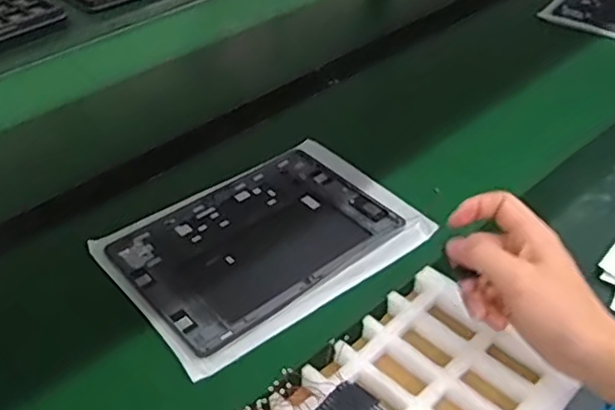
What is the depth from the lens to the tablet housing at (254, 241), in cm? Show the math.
Edge pixels: (151, 307), (347, 180)
True size across the view ≈ 23.5 cm
Apparent size = √((347 - 151)² + (307 - 180)²) = 234 px
Focal length ≈ 640 px
Depth = focal length × true size / apparent size = 640 × 23.5 / 234 = 64.3 cm
